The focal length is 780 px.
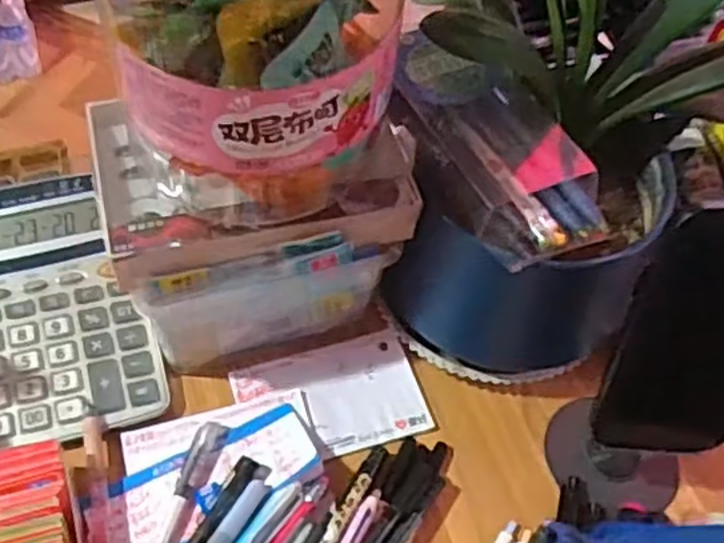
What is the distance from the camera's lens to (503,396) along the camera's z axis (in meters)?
0.554

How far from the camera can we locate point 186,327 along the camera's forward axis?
48.3 cm

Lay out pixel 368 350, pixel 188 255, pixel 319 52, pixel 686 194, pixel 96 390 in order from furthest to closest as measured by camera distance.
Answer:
pixel 686 194 → pixel 368 350 → pixel 96 390 → pixel 188 255 → pixel 319 52

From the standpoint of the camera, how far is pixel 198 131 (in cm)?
36.8

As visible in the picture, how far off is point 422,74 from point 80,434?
1.024 ft

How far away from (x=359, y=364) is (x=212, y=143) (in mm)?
234

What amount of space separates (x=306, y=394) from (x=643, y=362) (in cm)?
21.7

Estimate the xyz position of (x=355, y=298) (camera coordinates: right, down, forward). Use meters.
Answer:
(-0.006, 0.018, 0.523)

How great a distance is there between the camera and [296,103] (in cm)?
36.0

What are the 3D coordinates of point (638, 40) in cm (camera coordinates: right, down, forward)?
(15.1, -12.7, 45.9)

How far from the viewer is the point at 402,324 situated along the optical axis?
1.792ft

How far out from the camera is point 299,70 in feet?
1.162

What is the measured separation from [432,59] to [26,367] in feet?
1.087

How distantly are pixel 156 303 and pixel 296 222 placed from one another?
96 mm

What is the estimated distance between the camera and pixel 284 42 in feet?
1.127

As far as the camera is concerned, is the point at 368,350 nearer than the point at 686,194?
Yes

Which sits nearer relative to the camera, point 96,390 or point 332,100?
point 332,100

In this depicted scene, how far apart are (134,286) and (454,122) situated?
21.1 centimetres

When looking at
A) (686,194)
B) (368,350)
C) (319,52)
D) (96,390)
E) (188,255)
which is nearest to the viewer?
(319,52)

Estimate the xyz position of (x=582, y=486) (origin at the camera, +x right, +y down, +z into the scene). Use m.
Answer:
(0.140, 0.139, 0.516)

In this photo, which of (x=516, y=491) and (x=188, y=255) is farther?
(x=516, y=491)

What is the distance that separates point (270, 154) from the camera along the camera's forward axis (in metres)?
0.379

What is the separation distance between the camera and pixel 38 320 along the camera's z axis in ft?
1.723
